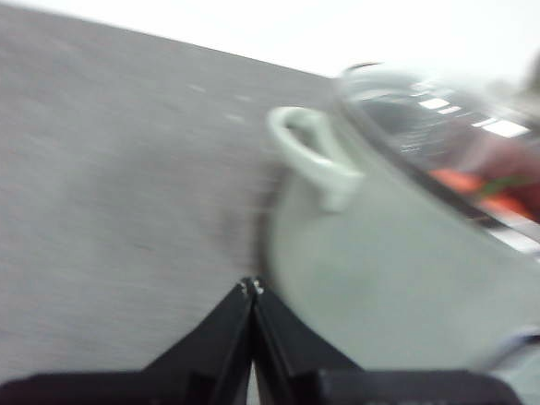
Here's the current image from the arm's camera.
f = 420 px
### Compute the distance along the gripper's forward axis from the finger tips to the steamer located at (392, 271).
The axial distance from the jaws to the steamer located at (392, 271) is 58 millimetres.

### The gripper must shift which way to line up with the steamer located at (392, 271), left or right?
With respect to the fingers, the steamer located at (392, 271) is located on the right.

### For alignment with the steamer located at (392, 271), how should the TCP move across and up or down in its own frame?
The sideways and vertical offset from the gripper's axis to the steamer located at (392, 271) is 66 millimetres to the right and 26 millimetres down.

